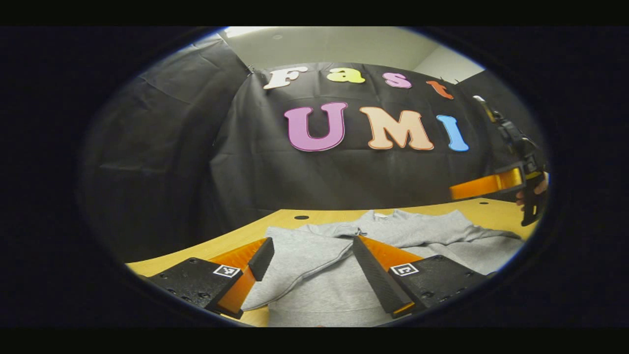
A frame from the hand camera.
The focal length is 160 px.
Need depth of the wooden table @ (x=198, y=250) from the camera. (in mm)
208 millimeters
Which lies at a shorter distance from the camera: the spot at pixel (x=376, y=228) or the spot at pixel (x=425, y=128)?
the spot at pixel (x=376, y=228)
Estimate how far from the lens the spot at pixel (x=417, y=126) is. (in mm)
621 millimeters
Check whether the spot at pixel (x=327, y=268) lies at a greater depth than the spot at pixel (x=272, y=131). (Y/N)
N
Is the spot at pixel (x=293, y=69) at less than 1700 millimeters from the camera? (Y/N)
Y
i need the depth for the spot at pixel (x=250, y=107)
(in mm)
711 millimeters
